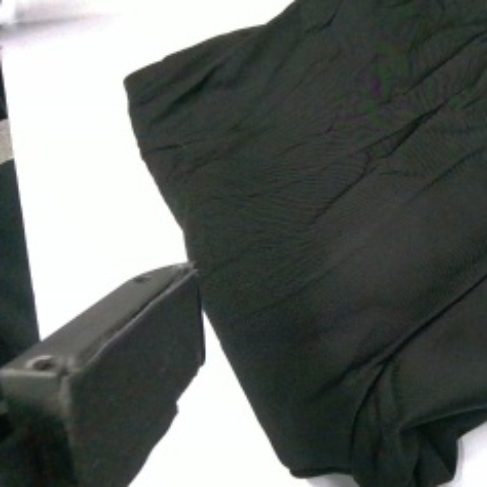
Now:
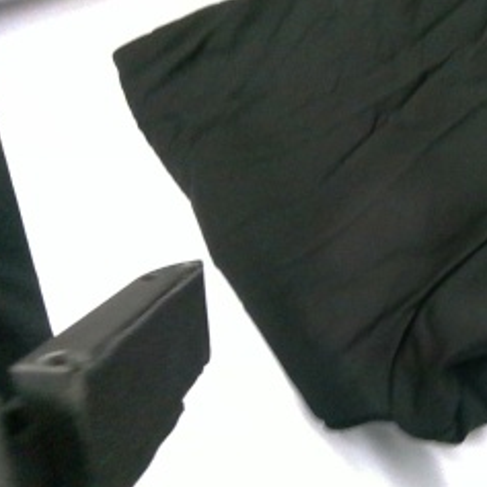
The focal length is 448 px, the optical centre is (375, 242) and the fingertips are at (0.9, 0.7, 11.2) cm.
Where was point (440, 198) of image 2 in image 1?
[421, 249]
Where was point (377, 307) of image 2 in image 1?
[346, 359]
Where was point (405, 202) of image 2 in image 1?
[386, 251]
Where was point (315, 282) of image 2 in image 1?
[290, 328]
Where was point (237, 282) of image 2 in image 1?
[217, 319]
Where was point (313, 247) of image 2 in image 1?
[292, 291]
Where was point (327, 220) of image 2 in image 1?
[309, 265]
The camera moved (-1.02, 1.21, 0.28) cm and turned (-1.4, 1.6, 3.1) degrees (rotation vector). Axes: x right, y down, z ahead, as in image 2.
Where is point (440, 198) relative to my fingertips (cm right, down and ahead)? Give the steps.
Same point in image 1: (421, 249)
Lens distortion: small
Without the rotation = (421, 249) rotated by (1.4, -1.6, -3.1) degrees = (408, 236)
Disparity in y = 236 − 198 = 38 px
Pixels from centre = 236 − 242 = -6 px
Depth = (focal length × move down − pixels from centre × move ahead) ÷ disparity = (448 × 1.21 − (-6) × 0.28) ÷ 38 = (542.08 − (-1.68)) ÷ 38 = 543.76 ÷ 38 = 14.3 cm
Right of the camera = (x − centre x) × depth ÷ focal length = (440 − 375) × 14.3 ÷ 448 = 2.1 cm
Down from the camera = (y − centre y) × depth ÷ focal length = (198 − 242) × 14.3 ÷ 448 = -1.4 cm
Offset = (right, down, depth) − fingertips = (2.1, -1.4, 14.3) − (0.9, 0.7, 11.2) = (1.2, -2.1, 3.1) cm
Between the fingers? no
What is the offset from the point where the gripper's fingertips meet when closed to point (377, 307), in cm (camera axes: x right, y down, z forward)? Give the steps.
Same point in image 1: (346, 359)
Lens distortion: small
Without the rotation = (346, 359) rotated by (1.4, -1.6, -3.1) degrees = (340, 349)
Disparity in y = 349 − 307 = 42 px
Pixels from centre = 349 − 242 = 107 px
Depth = (focal length × move down − pixels from centre × move ahead) ÷ disparity = (448 × 1.21 − 107 × 0.28) ÷ 42 = (542.08 − 29.96) ÷ 42 = 512.12 ÷ 42 = 12.2 cm
Right of the camera = (x − centre x) × depth ÷ focal length = (377 − 375) × 12.2 ÷ 448 = 0.1 cm
Down from the camera = (y − centre y) × depth ÷ focal length = (307 − 242) × 12.2 ÷ 448 = 1.8 cm
Offset = (right, down, depth) − fingertips = (0.1, 1.8, 12.2) − (0.9, 0.7, 11.2) = (-0.8, 1.1, 1.0) cm
Between the fingers? maybe
